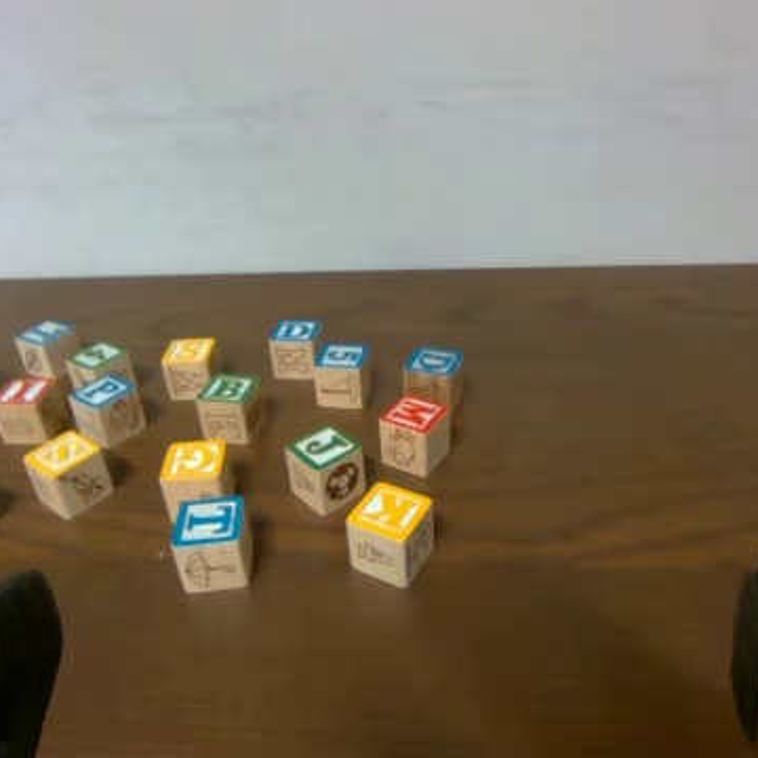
jaw tip to the wooden cube @ (388, 525) distance (inches): 8
